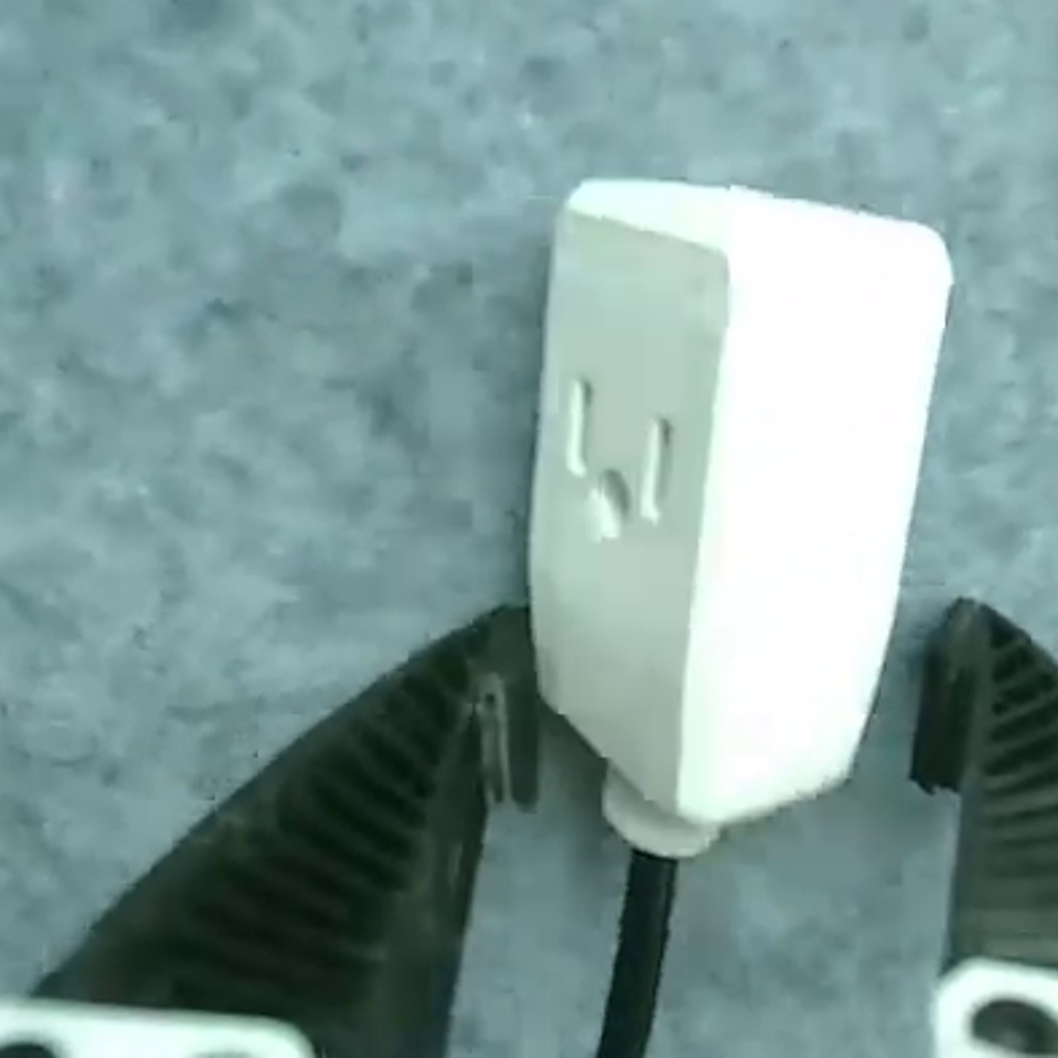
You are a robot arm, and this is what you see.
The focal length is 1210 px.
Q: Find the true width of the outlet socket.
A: The width across the outlet socket works out to 3.4 cm.
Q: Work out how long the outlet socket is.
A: Lengthwise, the outlet socket comes in at around 5.9 cm.
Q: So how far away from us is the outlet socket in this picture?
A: Along the camera's viewing axis, the outlet socket is 9.5 cm out.
